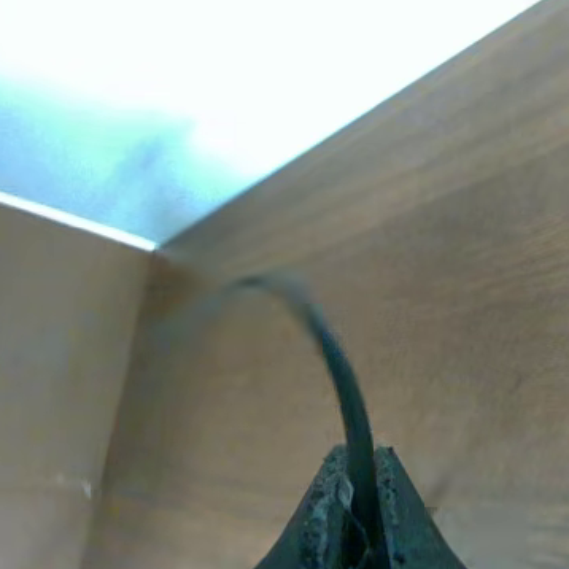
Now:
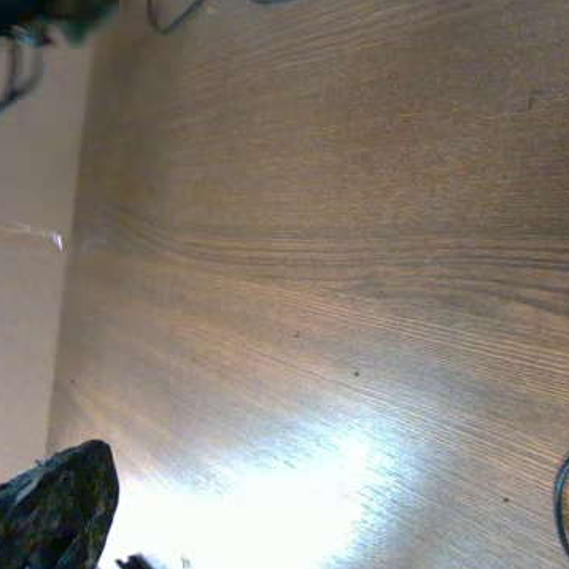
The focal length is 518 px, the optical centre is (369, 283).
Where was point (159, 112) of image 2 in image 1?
[199, 370]
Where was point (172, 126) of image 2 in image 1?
[210, 383]
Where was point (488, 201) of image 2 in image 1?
[491, 468]
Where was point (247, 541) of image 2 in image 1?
out of view
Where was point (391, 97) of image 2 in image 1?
[402, 373]
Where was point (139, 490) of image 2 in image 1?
out of view
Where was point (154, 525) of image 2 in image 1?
out of view
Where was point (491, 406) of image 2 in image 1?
out of view
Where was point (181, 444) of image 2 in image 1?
out of view
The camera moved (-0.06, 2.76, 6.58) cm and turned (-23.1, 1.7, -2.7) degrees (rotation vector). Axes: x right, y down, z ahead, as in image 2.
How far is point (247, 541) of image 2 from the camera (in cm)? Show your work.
Same point in image 1: out of view, so can't triangulate
Depth ≈ 40.8 cm
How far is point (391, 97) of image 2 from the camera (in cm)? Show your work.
Same point in image 1: (402, 373)
Lens distortion: small
Corrected for the turn = (402, 373) rotated by (23.1, -1.7, 2.7) degrees = (387, 162)
Shift in y = 162 − 97 = 65 px
Pixels from centre = 162 − 283 = -121 px
Depth = (focal length × move down − pixels from centre × move ahead) ÷ shift = (518 × 2.76 − (-121) × 6.58) ÷ 65 = (1429.68 − (-796.18)) ÷ 65 = 2225.86 ÷ 65 = 34.2 cm
